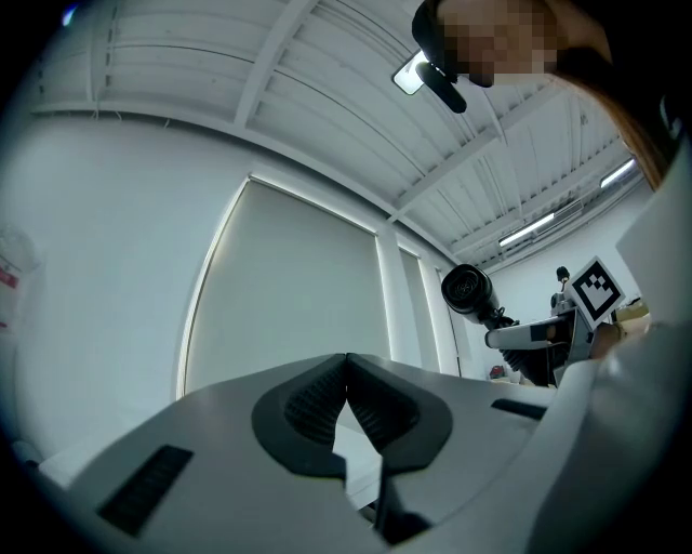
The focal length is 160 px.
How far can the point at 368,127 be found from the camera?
4.116 ft

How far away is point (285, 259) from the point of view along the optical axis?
122.4cm

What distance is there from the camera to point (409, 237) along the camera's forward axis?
2.422m

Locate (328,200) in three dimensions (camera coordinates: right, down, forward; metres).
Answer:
(-0.198, -0.814, 1.661)

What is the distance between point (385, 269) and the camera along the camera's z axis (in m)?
1.900

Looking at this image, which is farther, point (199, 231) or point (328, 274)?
point (328, 274)

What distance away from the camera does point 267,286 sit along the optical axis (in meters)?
1.053

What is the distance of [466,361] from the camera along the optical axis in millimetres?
2357

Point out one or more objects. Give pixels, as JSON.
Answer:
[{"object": "hair dryer", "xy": [468, 290]}]

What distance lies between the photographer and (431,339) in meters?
2.112

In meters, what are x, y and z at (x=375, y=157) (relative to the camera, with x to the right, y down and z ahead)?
(0.321, -1.306, 1.549)

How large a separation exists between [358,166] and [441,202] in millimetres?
1414

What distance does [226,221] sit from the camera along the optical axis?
1.018m

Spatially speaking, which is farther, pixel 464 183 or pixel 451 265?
pixel 451 265

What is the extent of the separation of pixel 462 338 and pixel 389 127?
3.372m

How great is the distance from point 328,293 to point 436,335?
1.886 m

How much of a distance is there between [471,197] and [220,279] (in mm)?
3218

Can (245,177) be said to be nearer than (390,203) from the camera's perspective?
Yes
